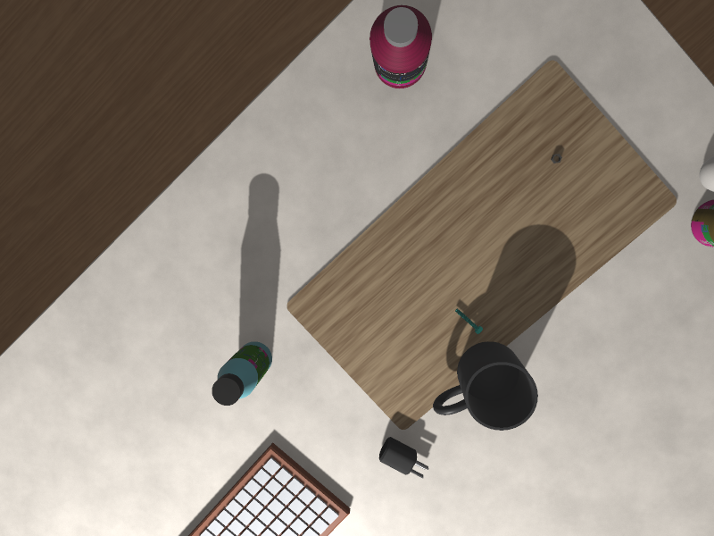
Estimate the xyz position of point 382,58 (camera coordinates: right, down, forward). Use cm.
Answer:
(2.4, -19.9, 49.4)

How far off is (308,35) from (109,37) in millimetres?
480

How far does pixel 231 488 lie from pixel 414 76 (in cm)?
54.4

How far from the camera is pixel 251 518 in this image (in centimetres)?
65.5

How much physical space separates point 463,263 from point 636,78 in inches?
10.71

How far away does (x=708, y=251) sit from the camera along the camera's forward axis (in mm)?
583

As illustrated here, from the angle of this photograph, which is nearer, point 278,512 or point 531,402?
point 531,402

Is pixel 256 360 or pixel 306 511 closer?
pixel 256 360

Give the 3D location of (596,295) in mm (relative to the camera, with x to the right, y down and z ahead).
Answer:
(277, 31, 599)

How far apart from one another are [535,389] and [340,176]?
31.6 cm

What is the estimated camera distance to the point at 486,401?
61.8cm

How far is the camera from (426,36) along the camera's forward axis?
48.5cm

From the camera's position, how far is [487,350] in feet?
1.906

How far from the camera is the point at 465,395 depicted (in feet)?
1.794

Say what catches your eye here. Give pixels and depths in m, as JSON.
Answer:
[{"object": "charger", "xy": [400, 456], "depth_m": 0.616}, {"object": "mug", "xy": [492, 389], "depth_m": 0.618}, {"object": "bottle", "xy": [400, 46], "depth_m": 0.468}]

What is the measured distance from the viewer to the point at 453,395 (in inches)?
23.73

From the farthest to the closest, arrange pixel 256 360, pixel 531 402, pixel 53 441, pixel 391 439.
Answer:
pixel 53 441
pixel 391 439
pixel 256 360
pixel 531 402

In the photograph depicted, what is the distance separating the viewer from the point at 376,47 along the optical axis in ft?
1.613
